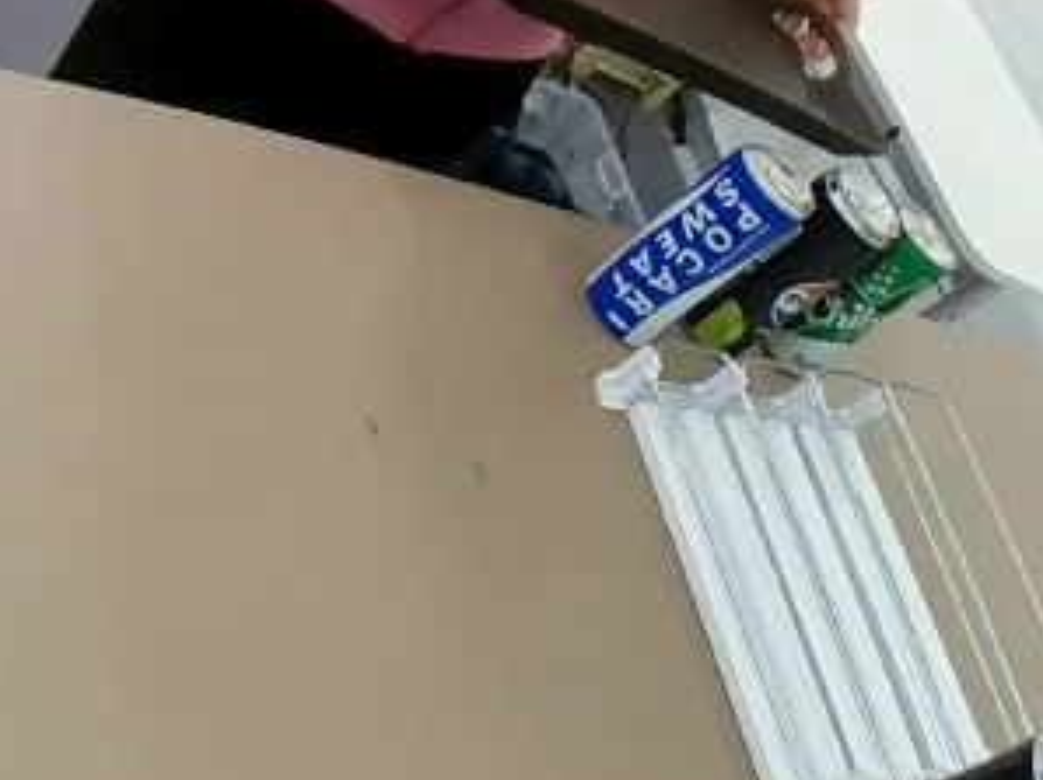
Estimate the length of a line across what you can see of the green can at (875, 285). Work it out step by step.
Real span ≈ 12.8 cm
Endpoints: (798, 363), (937, 224)
Span in the image = √((937 − 798)² + (363 − 224)²) = 197 px
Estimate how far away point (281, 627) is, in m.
0.47
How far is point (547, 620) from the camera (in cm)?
56.9
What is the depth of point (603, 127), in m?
2.27
